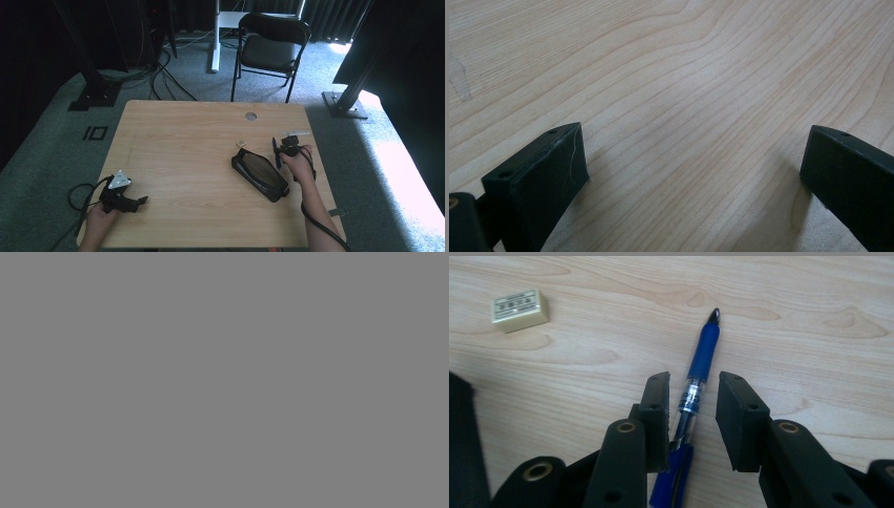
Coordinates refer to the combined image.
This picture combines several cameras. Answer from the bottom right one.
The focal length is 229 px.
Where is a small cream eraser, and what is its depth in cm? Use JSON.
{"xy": [518, 310], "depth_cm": 15.2}
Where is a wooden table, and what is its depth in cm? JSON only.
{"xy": [817, 319], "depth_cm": 15.3}
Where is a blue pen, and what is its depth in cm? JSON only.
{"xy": [703, 355], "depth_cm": 13.6}
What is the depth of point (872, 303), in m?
0.156
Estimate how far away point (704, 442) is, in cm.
12.5
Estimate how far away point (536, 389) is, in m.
0.141
